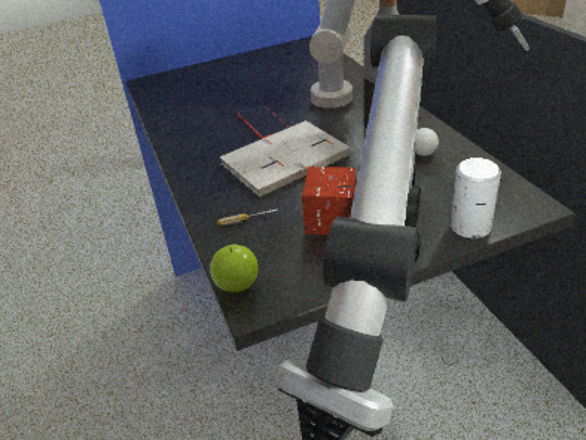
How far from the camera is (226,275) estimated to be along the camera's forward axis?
83.3 cm

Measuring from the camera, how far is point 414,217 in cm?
82.3

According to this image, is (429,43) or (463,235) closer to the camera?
(429,43)

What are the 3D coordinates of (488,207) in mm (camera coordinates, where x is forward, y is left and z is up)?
(892, -310, 21)

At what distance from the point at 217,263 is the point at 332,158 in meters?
0.405

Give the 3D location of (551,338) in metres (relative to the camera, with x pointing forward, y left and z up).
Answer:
(1.597, -0.718, -0.327)

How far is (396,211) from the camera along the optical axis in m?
0.565

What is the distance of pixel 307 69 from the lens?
4.989 ft

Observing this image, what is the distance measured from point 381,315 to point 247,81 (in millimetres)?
1082

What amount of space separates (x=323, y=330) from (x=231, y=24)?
1272 mm

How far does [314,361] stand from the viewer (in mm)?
539

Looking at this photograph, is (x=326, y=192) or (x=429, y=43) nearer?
(x=429, y=43)

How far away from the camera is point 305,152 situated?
1149mm

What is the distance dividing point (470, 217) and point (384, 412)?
0.471 meters

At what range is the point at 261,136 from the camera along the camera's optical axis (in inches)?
48.66

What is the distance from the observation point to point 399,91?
0.660 meters
